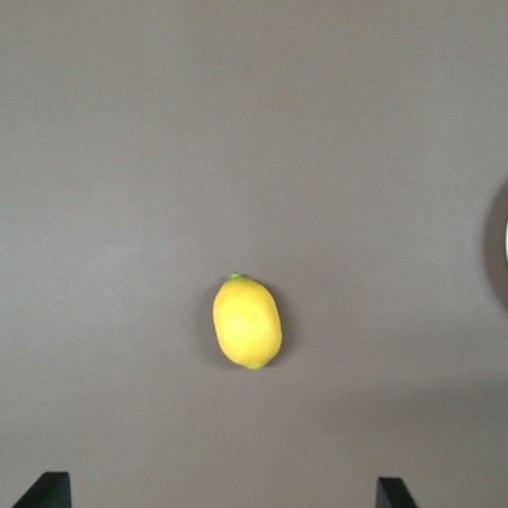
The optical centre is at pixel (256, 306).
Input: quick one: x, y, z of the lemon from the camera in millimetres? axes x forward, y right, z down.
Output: (468, -7, 15)
